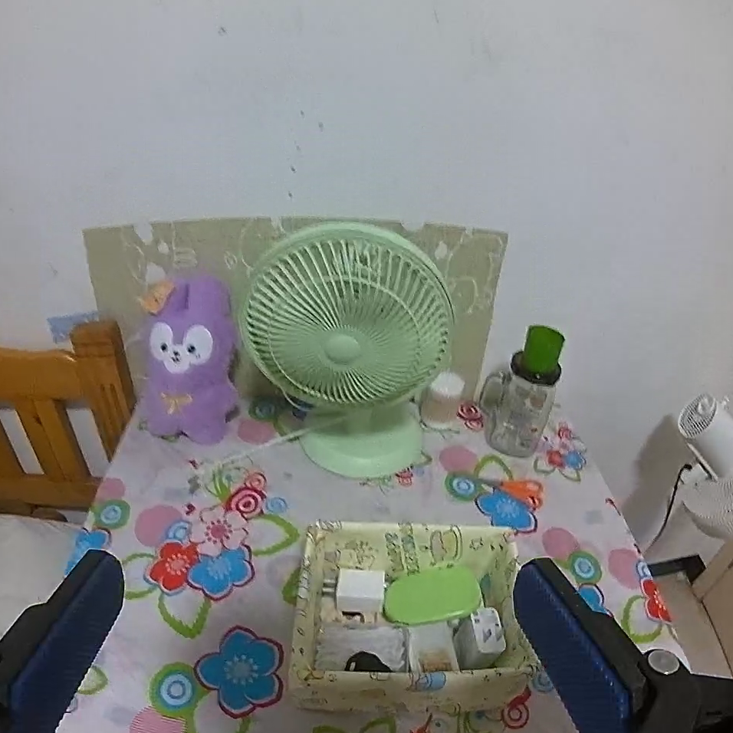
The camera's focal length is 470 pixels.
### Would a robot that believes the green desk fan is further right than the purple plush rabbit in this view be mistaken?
No.

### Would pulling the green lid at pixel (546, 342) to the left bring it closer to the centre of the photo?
Yes.

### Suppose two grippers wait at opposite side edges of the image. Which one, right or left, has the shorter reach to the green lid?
Right.

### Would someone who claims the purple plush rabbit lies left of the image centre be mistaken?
No.

